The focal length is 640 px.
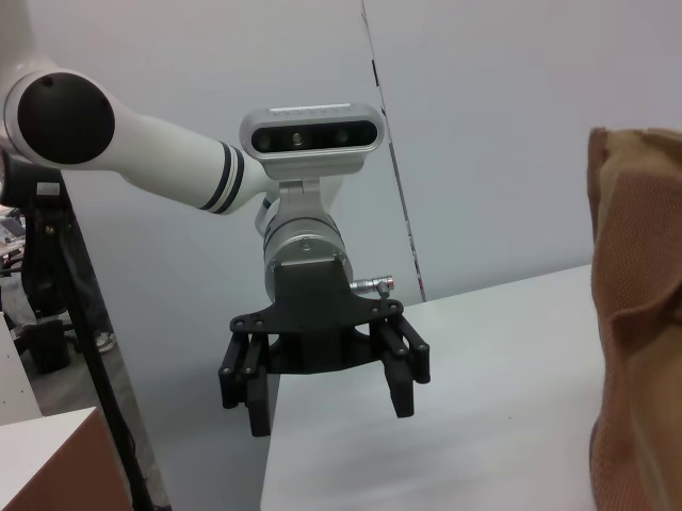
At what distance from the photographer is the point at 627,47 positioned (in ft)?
2.65

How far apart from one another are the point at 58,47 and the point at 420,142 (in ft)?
1.50

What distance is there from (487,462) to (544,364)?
0.531ft

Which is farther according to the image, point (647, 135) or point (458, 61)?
point (458, 61)

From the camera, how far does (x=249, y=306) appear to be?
2.785ft

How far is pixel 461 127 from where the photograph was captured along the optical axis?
32.53 inches

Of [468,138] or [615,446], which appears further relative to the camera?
[468,138]

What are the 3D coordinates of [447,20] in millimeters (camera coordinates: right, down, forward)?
(121, -289, 794)

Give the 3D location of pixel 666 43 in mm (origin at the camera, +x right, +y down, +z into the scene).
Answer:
(394, -265, 806)

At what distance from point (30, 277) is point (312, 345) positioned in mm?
3241

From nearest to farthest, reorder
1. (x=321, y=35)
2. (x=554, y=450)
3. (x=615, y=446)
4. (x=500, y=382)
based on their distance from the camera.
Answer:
(x=615, y=446) → (x=554, y=450) → (x=500, y=382) → (x=321, y=35)

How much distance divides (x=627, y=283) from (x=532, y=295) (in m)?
0.51

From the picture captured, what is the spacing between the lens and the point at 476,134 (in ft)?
2.72

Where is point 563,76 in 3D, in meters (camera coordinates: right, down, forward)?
(0.269, -0.226, 0.813)

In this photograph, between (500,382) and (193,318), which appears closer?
(500,382)

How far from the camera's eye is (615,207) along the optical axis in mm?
287

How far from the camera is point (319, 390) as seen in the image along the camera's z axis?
64.1 cm

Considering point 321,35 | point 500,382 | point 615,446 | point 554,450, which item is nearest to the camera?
point 615,446

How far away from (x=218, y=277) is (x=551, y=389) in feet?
1.51

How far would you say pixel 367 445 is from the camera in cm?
51.1

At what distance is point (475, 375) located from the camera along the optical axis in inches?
23.35

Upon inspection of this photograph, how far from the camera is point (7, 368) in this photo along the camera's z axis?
8.463 ft

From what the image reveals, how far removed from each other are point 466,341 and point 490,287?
7.24 inches
